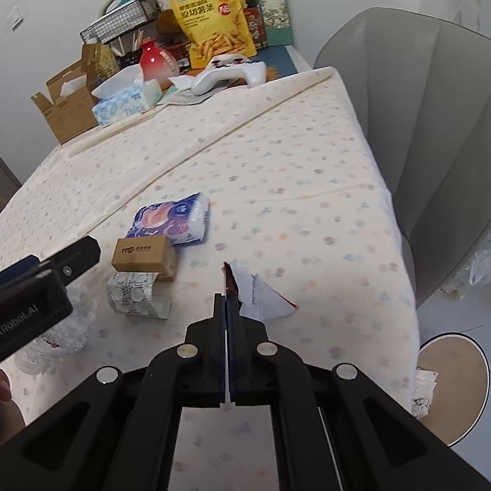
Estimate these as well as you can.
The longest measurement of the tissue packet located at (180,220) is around 76 mm.
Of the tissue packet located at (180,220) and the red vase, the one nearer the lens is the tissue packet.
